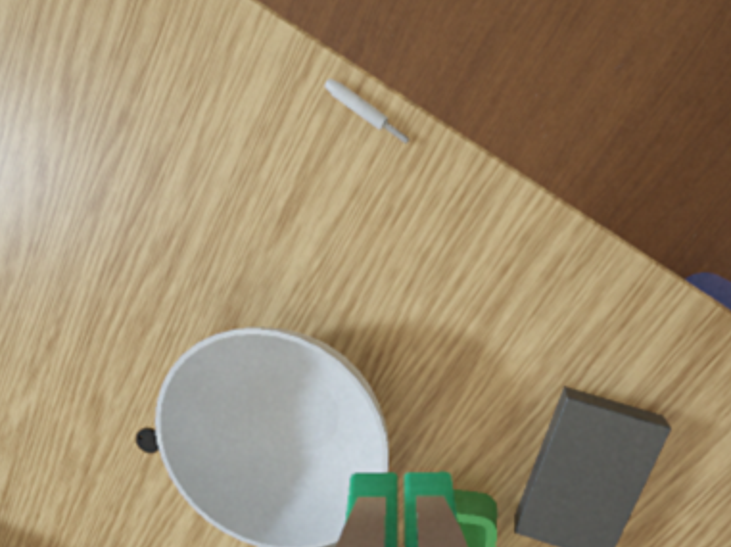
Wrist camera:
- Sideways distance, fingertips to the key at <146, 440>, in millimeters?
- Left by 203 mm
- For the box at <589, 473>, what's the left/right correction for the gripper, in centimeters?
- Right by 12.5 cm
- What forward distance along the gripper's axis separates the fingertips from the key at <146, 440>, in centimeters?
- 28.0 cm
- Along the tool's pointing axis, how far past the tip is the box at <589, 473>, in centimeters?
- 20.4 cm
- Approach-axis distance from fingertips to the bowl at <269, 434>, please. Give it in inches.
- 10.3 in
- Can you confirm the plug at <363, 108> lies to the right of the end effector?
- No
